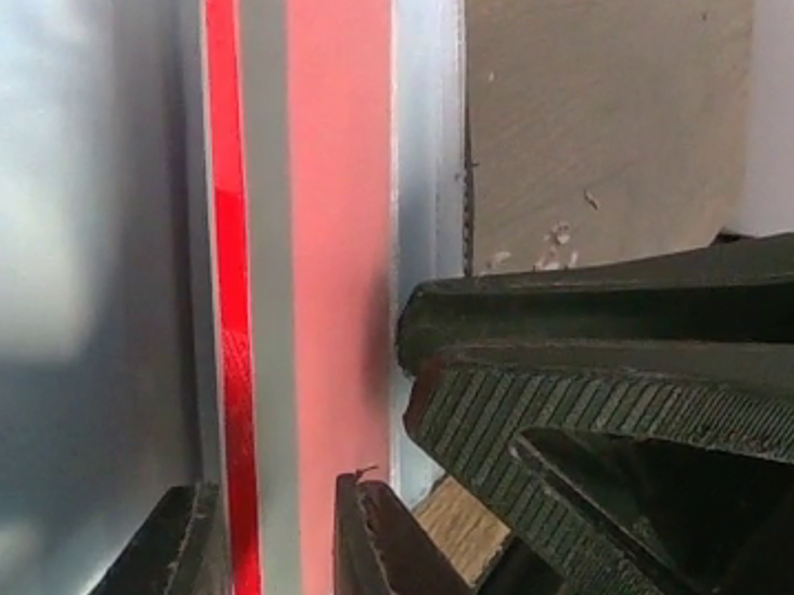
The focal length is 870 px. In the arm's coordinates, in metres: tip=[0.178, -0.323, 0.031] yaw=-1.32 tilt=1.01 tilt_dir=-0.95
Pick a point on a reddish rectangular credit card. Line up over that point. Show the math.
Reddish rectangular credit card: pixel (297, 40)
Spot straight below the gripper: (231, 520)
Error right in the image ≈ 0.014 m
Error up in the image ≈ 0.054 m
Image right, in the arm's axes = (cos(yaw), sin(yaw)) = (cos(-1.32), sin(-1.32)) = (0.248, -0.969)
Image up, in the arm's axes = (-sin(yaw), cos(yaw)) = (0.969, 0.248)
Move = error right × image right + error up × image up = 0.014 × (0.248, -0.969) + 0.054 × (0.969, 0.248) = (0.056, 0.000) m
Goal = tip + move = (0.178, -0.323) + (0.056, 0.000) = (0.234, -0.323) m
Distance to move = √(0.056² + 0.000²) = 0.056 m
Lined up before moving (within 0.02 m)? 0.056 ≥ 0.02, so no
